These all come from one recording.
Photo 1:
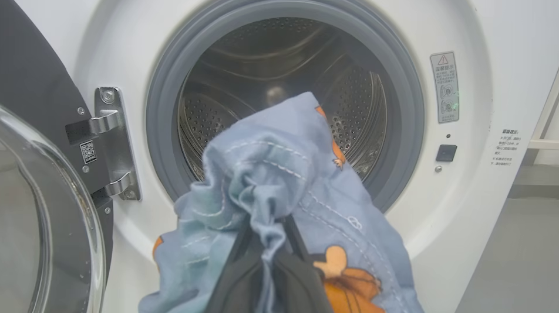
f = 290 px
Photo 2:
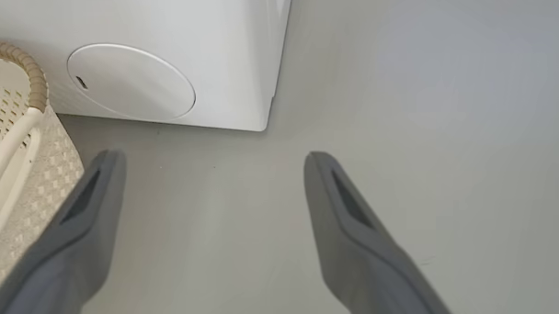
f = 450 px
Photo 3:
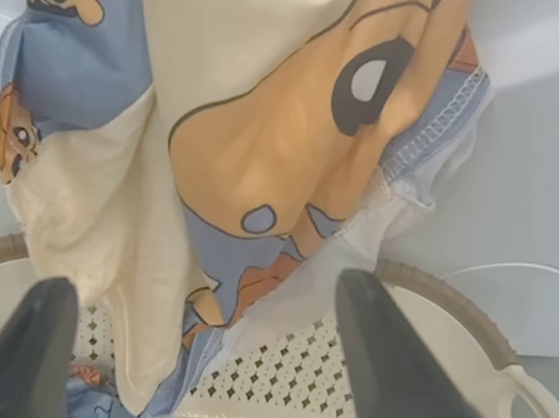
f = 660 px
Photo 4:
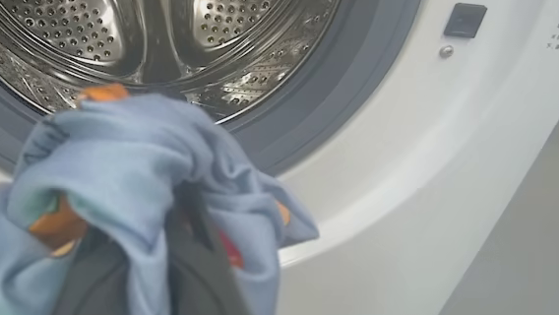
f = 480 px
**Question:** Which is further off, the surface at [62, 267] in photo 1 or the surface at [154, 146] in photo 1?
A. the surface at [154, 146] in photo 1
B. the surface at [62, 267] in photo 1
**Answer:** A. the surface at [154, 146] in photo 1

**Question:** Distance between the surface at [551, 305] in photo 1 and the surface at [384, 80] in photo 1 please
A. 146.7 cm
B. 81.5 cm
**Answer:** B. 81.5 cm

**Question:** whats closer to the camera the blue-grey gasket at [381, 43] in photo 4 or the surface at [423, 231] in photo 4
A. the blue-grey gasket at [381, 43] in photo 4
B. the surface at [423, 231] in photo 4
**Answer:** A. the blue-grey gasket at [381, 43] in photo 4

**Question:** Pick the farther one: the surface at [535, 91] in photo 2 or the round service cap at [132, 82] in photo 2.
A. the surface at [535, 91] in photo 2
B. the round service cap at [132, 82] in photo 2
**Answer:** A. the surface at [535, 91] in photo 2

